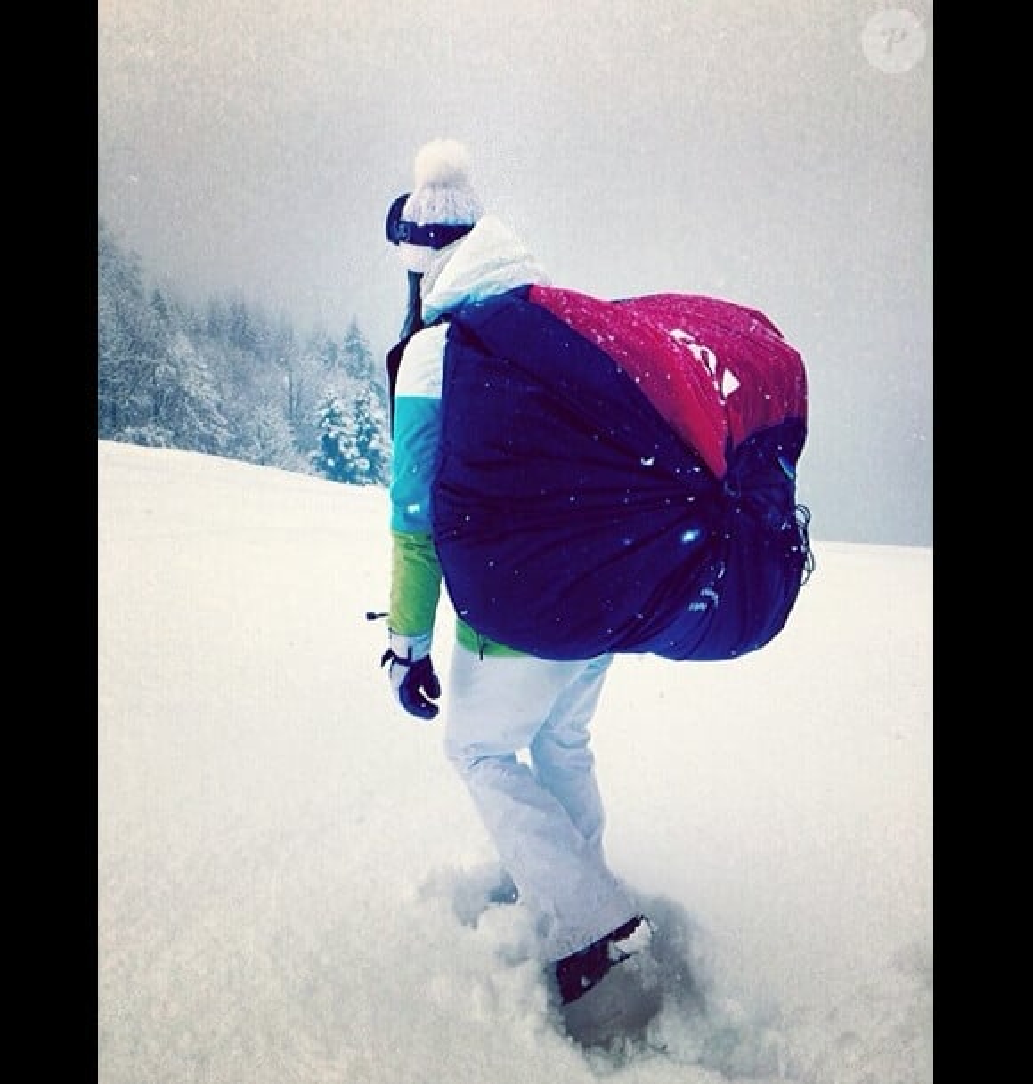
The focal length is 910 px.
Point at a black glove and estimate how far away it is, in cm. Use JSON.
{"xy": [412, 673], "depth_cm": 179.4}
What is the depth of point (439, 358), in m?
1.630
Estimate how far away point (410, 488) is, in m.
1.680
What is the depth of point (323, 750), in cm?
249.6
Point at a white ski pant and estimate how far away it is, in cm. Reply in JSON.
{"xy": [538, 787], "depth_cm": 179.2}
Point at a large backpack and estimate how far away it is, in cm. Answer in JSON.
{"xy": [618, 476], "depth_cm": 148.5}
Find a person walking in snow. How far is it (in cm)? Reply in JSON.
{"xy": [496, 680], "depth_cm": 174.3}
